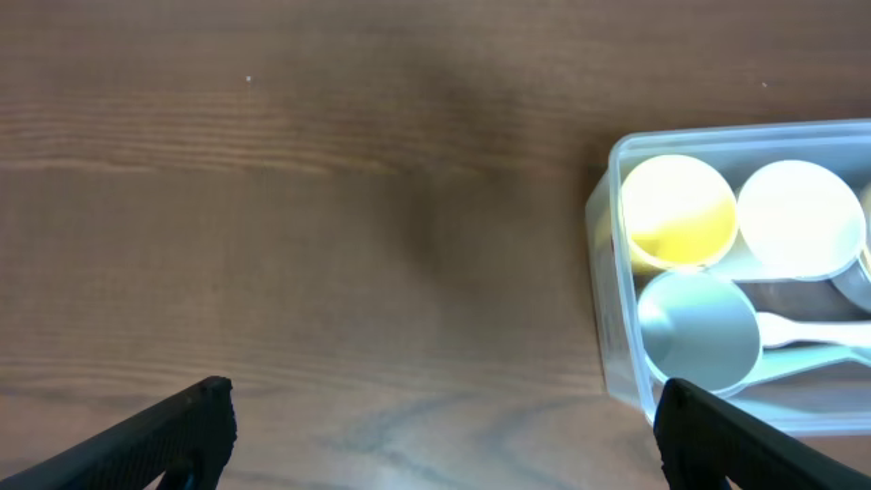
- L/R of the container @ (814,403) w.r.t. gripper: right
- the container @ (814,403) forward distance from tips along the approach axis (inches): 7.2
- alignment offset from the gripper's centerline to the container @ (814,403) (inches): right by 11.5 / down by 7.4
